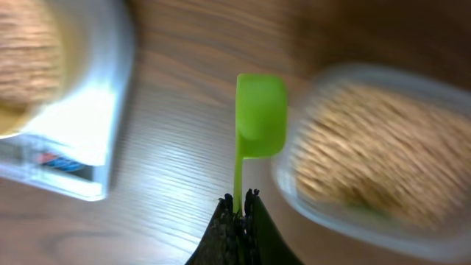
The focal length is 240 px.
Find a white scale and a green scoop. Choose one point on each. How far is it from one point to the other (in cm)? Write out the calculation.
White scale: pixel (81, 147), depth ≈ 23.1 cm
Green scoop: pixel (259, 114), depth ≈ 10.7 cm
Gap across the image ≈ 16.1 cm
Depth gap = 23.1 − 10.7 = 12.4 cm
Distance = √(gap across the image² + depth gap²) = √(16.1² + 12.4²) = 20.3 cm
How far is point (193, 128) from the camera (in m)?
0.243
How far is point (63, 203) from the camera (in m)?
0.271
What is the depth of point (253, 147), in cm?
10.8
